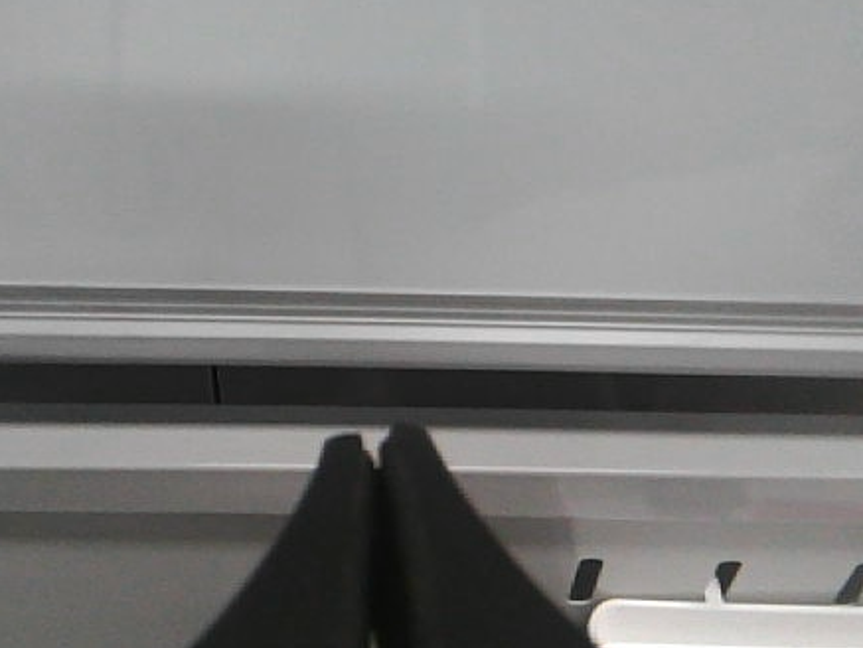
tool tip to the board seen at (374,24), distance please ~0.116 m.
